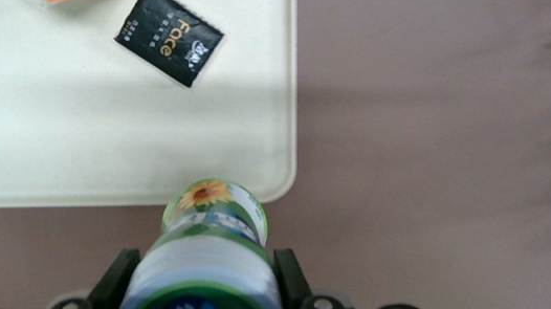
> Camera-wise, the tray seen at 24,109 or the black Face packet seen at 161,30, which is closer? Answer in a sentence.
Of the tray seen at 24,109 and the black Face packet seen at 161,30, the lower depth value goes to the black Face packet.
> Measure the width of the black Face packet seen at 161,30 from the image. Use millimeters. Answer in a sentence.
To fit around the black Face packet seen at 161,30, the fingers should spread 70 mm.
